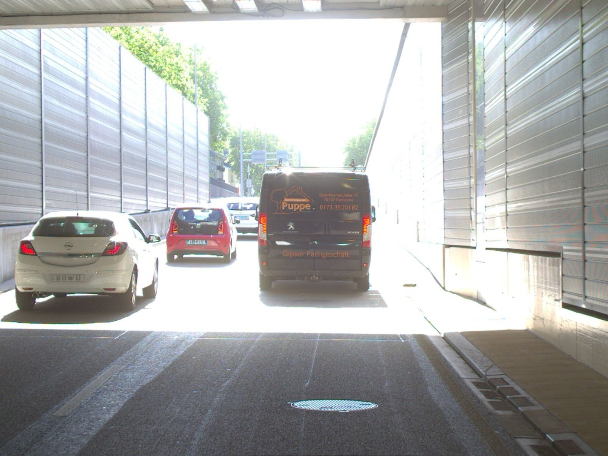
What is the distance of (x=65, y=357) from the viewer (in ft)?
43.3

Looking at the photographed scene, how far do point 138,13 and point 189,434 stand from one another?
50.0ft

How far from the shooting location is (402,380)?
11782 mm

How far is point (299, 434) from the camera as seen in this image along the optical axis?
889cm

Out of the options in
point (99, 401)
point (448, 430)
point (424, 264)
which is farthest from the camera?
point (424, 264)

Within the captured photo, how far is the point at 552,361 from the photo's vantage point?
514 inches

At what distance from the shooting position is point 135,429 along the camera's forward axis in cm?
891

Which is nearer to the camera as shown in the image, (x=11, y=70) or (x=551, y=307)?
(x=551, y=307)

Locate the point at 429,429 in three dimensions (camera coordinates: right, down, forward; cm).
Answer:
(89, 141, 920)

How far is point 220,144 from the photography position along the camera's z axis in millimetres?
63645

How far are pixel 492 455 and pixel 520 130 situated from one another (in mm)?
9198

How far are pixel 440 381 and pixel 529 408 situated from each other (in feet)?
5.51

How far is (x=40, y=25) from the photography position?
2326 centimetres

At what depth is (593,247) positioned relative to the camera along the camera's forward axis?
39.7ft

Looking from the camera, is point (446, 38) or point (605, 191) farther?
point (446, 38)

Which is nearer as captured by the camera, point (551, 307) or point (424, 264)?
point (551, 307)

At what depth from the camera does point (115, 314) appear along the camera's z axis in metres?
18.3

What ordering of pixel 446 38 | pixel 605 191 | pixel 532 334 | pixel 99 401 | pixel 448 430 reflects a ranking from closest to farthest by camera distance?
pixel 448 430 < pixel 99 401 < pixel 605 191 < pixel 532 334 < pixel 446 38

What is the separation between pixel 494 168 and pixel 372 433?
434 inches

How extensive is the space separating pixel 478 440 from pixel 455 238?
14554 mm

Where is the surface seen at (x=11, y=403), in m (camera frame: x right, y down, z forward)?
(-2.24, 1.34, 10.01)

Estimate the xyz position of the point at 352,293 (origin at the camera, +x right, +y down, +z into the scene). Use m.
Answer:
(0.86, 1.16, 23.17)

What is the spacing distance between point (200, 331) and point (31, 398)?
5.69m
